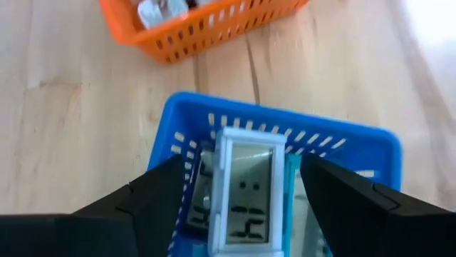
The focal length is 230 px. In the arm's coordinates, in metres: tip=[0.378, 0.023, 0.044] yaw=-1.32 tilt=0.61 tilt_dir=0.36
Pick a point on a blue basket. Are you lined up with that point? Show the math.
Blue basket: at (184, 113)
Spot straight below the gripper: (248, 167)
Gap right in the image ~ -0.035 m
Gap up in the image ~ 0.029 m
Image right, in the arm's axes = (cos(yaw), sin(yaw)) = (cos(-1.32), sin(-1.32)) = (0.248, -0.969)
Image up, in the arm's axes = (-sin(yaw), cos(yaw)) = (0.969, 0.248)
Move = gap right * image right + gap up * image up = -0.035 * (0.248, -0.969) + 0.029 * (0.969, 0.248) = (0.019, 0.041) m
Goal = tip + move = (0.378, 0.023) + (0.019, 0.041) = (0.397, 0.064) m
Length of the move = sqrt(0.019**2 + 0.041**2) = 0.045 m
Lined up (within 0.02 m)? 0.045 >= 0.02, so no
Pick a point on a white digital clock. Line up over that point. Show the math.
White digital clock: at (245, 200)
Spot straight below the gripper: (248, 167)
Gap right in the image ~ -0.002 m
Gap up in the image ~ -0.016 m
Image right, in the arm's axes = (cos(yaw), sin(yaw)) = (cos(-1.32), sin(-1.32)) = (0.248, -0.969)
Image up, in the arm's axes = (-sin(yaw), cos(yaw)) = (0.969, 0.248)
Move = gap right * image right + gap up * image up = -0.002 * (0.248, -0.969) + (-0.016) * (0.969, 0.248) = (-0.016, -0.002) m
Goal = tip + move = (0.378, 0.023) + (-0.016, -0.002) = (0.362, 0.021) m
Length of the move = sqrt((-0.016)**2 + (-0.002)**2) = 0.016 m
Lined up before the move (within 0.02 m)? 0.016 < 0.02, so yes
